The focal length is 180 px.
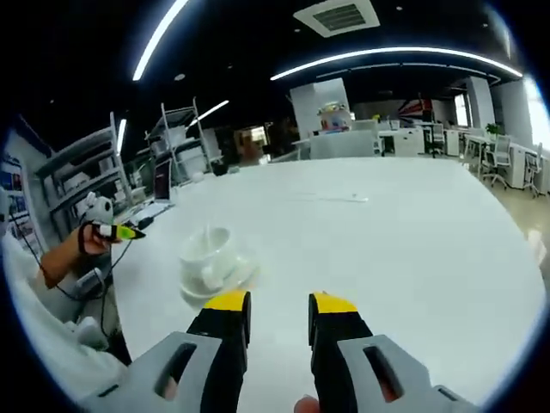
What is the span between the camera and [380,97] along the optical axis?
3.82 m

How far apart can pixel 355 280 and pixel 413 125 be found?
5.47 m

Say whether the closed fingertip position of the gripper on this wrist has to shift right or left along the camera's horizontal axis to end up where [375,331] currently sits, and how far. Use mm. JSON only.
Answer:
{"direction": "right", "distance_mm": 96}

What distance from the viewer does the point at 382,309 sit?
169 mm

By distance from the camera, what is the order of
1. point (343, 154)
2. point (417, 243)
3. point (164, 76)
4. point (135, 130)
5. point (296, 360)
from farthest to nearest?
point (135, 130) → point (164, 76) → point (343, 154) → point (417, 243) → point (296, 360)

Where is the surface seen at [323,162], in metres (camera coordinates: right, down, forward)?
(0.253, -0.258, 0.988)

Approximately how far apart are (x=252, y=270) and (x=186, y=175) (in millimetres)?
2734

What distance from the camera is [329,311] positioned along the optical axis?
0.08 m

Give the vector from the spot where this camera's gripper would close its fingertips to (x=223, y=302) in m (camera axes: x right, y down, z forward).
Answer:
(-0.040, -0.006, -0.046)

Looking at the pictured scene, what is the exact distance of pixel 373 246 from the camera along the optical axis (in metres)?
0.28

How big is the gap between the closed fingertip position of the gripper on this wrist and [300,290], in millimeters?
129

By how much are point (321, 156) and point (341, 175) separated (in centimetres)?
54.3

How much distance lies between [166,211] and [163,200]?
0.15m

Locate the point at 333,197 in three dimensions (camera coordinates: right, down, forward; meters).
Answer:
(0.156, -0.029, 0.508)

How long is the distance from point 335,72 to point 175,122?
412.9 centimetres

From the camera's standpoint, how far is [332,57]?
2.64 meters

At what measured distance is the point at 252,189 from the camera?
0.78 meters

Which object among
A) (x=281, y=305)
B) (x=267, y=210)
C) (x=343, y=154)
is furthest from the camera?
(x=343, y=154)

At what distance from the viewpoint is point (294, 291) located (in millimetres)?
240

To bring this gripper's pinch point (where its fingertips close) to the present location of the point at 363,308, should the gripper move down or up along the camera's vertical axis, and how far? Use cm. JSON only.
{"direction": "down", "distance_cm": 6.9}

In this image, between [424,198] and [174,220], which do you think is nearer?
[424,198]

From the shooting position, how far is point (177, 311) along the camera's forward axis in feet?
0.75

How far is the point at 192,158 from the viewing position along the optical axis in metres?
2.56

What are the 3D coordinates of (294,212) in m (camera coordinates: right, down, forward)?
(0.040, 0.014, 0.477)

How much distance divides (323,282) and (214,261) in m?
0.16

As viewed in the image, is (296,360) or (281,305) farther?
(281,305)
